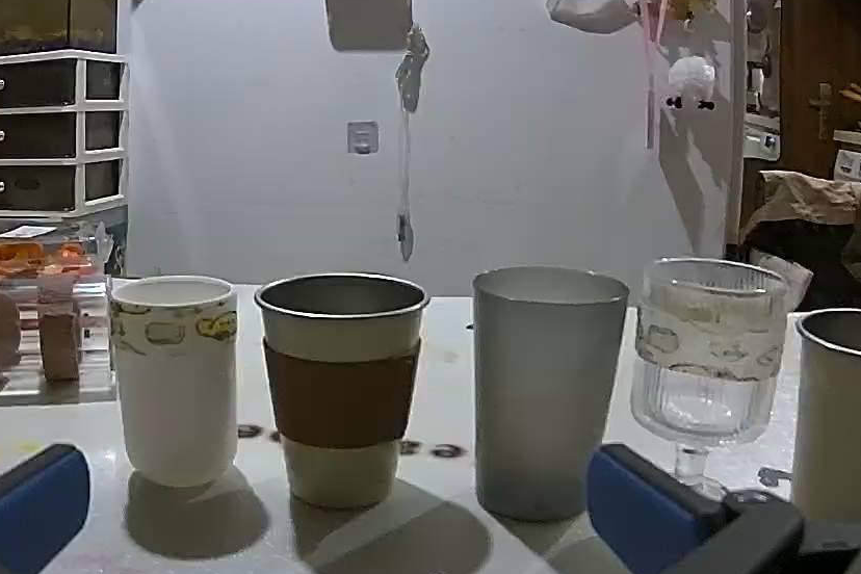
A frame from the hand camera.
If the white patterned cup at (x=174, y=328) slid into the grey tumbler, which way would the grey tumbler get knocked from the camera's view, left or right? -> right
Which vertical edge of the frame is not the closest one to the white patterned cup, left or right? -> right
